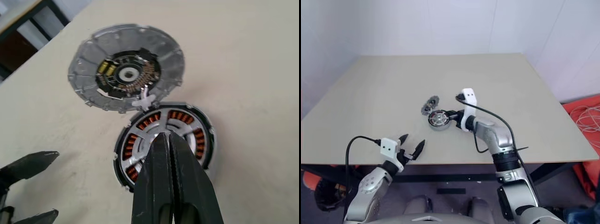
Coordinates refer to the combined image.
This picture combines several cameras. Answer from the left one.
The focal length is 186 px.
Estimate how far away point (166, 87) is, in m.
0.163
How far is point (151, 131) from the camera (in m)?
0.157
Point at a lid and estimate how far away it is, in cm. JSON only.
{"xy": [89, 61], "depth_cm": 12.8}
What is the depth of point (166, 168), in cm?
7.1
